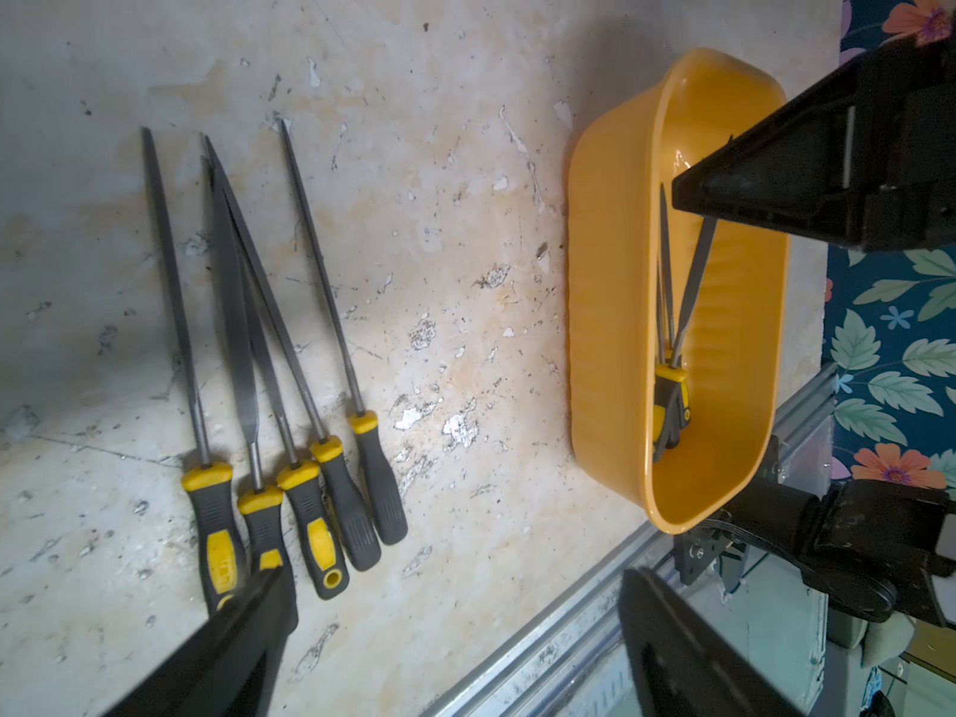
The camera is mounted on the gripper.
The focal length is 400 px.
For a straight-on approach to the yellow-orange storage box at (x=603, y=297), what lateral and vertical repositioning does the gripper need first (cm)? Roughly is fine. right 8 cm; up 2 cm
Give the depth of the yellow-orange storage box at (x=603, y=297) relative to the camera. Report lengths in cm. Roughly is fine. 23 cm
